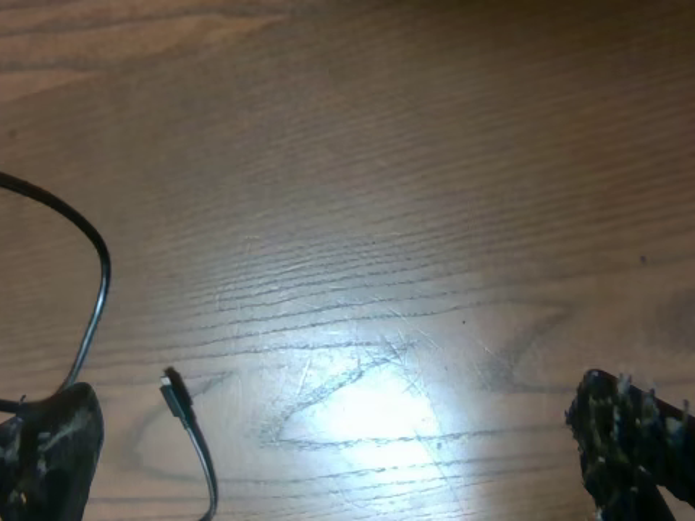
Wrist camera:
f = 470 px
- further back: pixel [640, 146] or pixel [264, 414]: pixel [264, 414]
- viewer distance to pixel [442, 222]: 25 centimeters
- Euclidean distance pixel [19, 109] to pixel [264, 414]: 22 centimeters
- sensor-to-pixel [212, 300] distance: 27 centimeters
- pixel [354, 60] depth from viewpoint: 23 centimeters
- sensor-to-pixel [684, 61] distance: 23 centimeters
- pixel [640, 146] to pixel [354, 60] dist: 15 centimeters
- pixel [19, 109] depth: 24 centimeters
